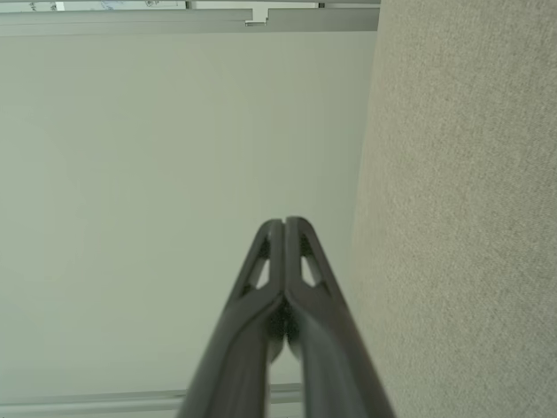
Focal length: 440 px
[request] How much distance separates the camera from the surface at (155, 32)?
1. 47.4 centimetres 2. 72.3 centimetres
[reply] 2. 72.3 centimetres
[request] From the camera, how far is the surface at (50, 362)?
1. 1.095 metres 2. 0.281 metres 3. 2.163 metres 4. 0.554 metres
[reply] 1. 1.095 metres
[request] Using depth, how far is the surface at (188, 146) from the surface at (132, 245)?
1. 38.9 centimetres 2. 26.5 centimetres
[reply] 2. 26.5 centimetres
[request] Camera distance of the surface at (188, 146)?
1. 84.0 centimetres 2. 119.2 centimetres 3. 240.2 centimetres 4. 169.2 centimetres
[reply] 1. 84.0 centimetres
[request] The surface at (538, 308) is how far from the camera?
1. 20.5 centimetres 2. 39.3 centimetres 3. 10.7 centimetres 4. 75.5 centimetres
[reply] 1. 20.5 centimetres
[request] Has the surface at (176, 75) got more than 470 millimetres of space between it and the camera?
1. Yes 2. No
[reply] 1. Yes
